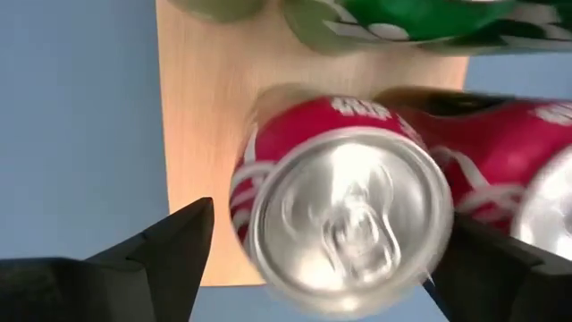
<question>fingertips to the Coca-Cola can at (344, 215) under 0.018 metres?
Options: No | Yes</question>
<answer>No</answer>
